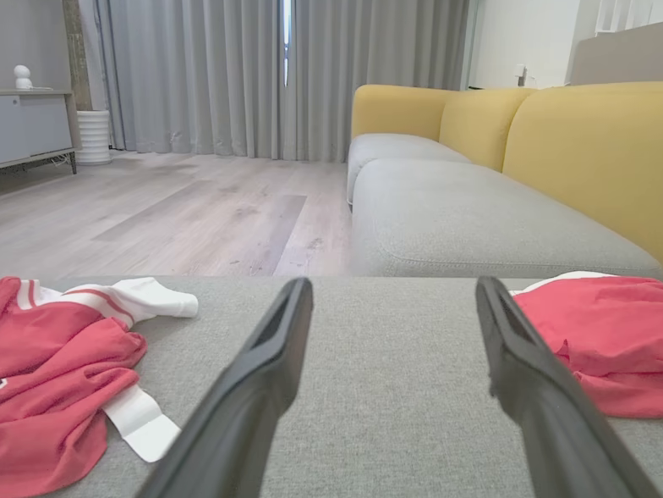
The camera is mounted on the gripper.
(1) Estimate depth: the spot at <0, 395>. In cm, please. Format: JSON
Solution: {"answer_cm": 25.7}
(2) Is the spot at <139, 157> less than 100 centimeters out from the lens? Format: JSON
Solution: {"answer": false}
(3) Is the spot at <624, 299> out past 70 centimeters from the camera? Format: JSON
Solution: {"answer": false}
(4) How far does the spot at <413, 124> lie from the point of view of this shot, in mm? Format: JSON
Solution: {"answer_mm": 2767}
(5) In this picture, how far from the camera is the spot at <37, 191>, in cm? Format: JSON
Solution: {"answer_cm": 233.2}
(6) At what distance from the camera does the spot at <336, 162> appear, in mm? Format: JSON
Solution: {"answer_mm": 3740}
